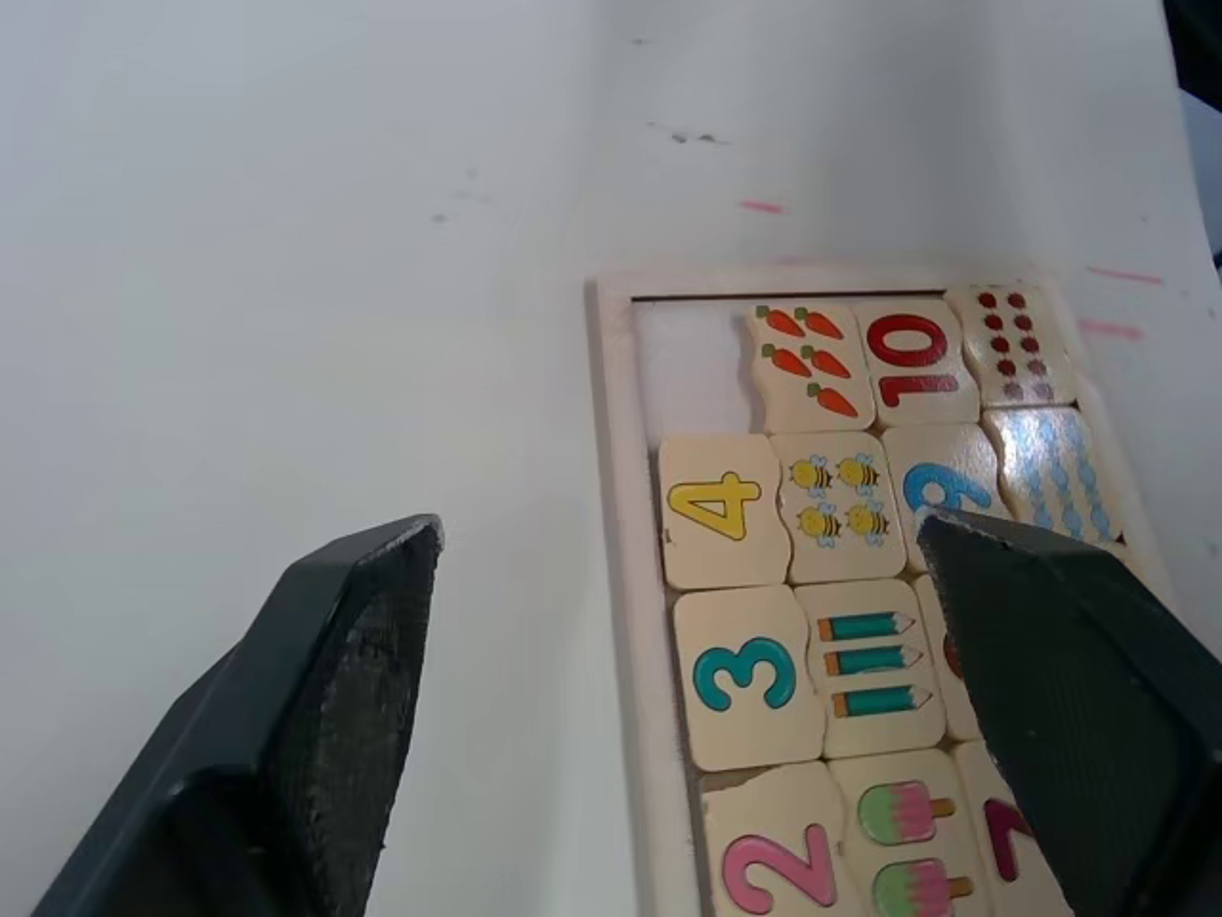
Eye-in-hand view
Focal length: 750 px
Query: the ice-lolly picture tile @ 722,530 how wide
(A) 2.6cm
(B) 4.6cm
Result: (A)
Query: Along the viewing direction, how far away is the ice-lolly picture tile @ 722,530?
(A) 17.0cm
(B) 8.9cm
Result: (A)
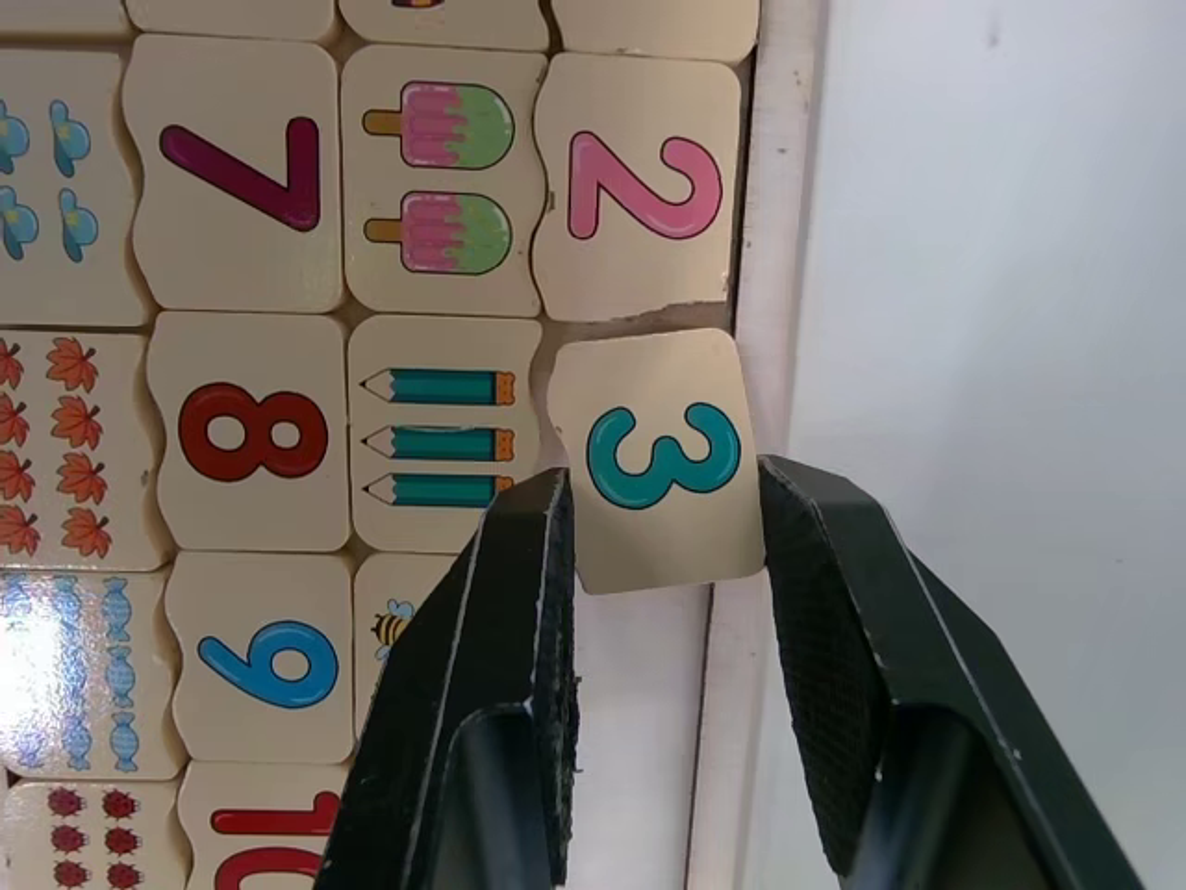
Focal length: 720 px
Query: Along the viewing direction, how far away is the ice-lolly picture tile @ 236,232?
(A) 4.3cm
(B) 14.8cm
(C) 9.8cm
(D) 6.5cm
Result: (C)
